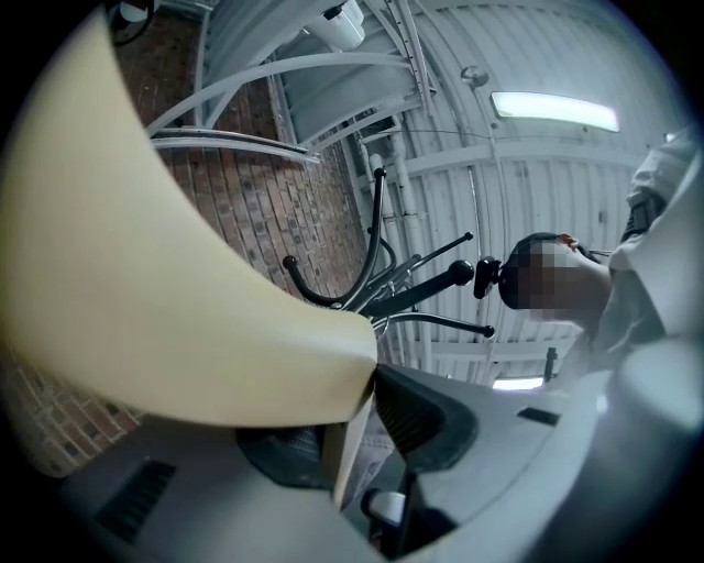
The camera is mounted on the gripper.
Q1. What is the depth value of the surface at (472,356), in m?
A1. 1.548 m.

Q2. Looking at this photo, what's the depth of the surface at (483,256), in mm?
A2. 1328 mm.

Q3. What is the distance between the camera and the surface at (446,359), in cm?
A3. 171.4 cm.

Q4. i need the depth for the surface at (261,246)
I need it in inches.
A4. 23.2 in.

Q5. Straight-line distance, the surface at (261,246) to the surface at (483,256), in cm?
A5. 174.7 cm.

